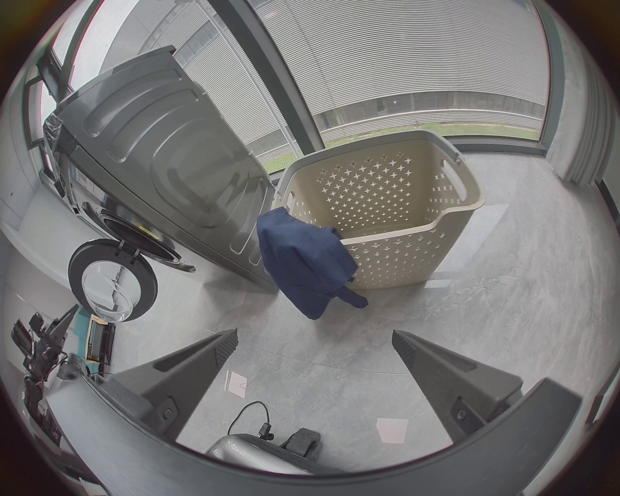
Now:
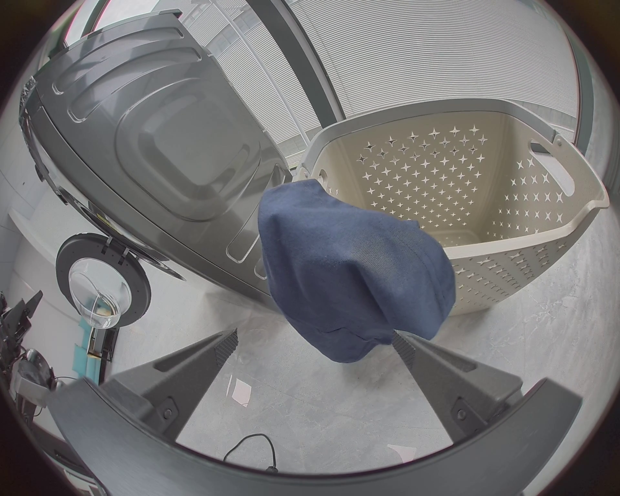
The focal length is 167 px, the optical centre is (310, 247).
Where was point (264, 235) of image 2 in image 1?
[260, 237]
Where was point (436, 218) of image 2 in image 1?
[382, 216]
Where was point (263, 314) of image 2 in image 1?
[255, 295]
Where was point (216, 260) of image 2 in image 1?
[224, 253]
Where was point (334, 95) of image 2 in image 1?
[307, 112]
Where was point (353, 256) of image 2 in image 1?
[294, 245]
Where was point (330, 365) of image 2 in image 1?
[307, 327]
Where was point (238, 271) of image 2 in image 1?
[238, 260]
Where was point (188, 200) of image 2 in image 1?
[204, 214]
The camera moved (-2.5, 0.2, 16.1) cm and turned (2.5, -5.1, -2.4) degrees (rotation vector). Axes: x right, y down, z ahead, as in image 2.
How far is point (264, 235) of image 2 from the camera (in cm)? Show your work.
In image 1: (260, 237)
Lens distortion: small
Without the rotation = (260, 237) rotated by (-2.5, 5.1, 2.4) degrees = (276, 243)
Disparity in x = 276 - 264 = 12 px
Pixels from centre = 276 - 310 = -34 px
Depth = (focal length * move right - pixels from centre * move ahead) / disparity = (167 * (-2.5) - (-34) * 16.1) / 12 = (-417.5 - (-547.4)) / 12 = 129.9 / 12 = 10.8 cm
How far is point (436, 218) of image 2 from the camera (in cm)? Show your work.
In image 1: (382, 216)
Lens distortion: too large to triangulate
Estimated depth ~ 37.5 cm
